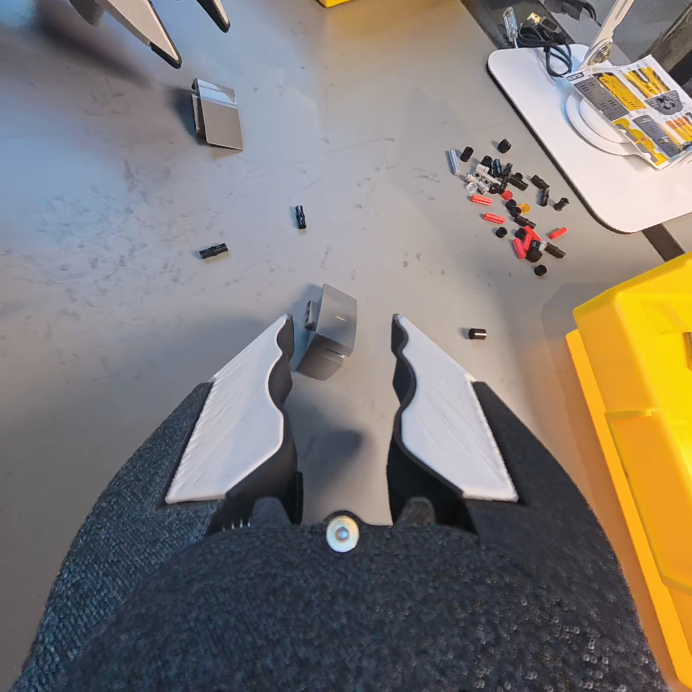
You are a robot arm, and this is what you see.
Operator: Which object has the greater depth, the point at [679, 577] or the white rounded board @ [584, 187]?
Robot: The white rounded board @ [584, 187].
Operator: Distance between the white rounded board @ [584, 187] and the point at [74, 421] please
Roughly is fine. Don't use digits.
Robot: Thirty-nine centimetres.
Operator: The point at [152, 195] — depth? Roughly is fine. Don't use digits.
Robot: Eighteen centimetres.
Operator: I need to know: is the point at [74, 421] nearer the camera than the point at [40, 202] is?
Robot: Yes.
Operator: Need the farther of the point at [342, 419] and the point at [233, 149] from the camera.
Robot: The point at [233, 149].
